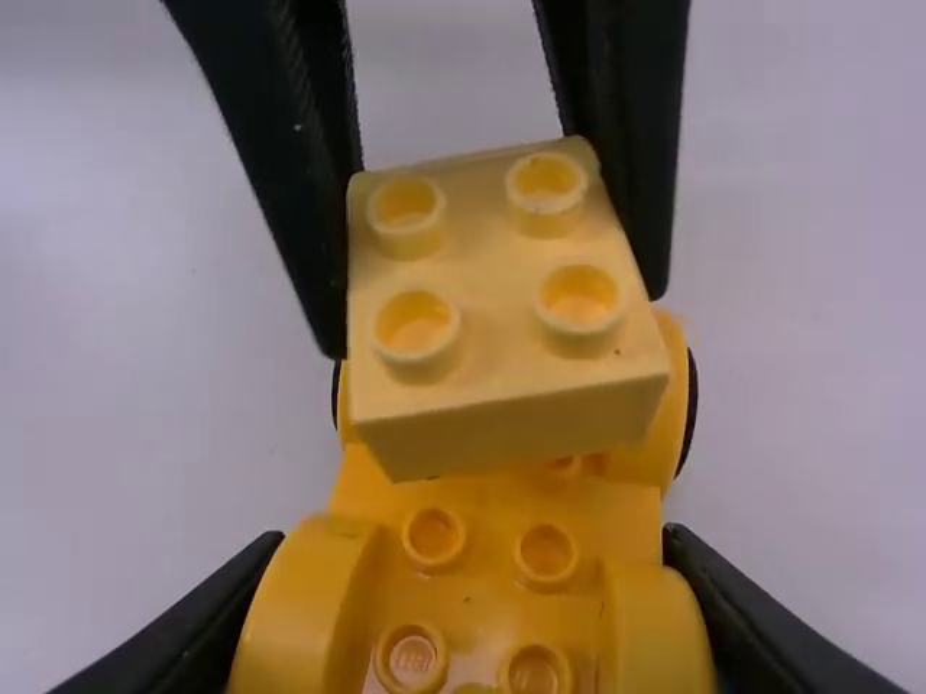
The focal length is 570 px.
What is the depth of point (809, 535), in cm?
10.3
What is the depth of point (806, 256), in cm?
14.2
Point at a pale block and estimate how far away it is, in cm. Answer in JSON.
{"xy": [507, 326], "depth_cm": 5.9}
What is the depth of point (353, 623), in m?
0.07
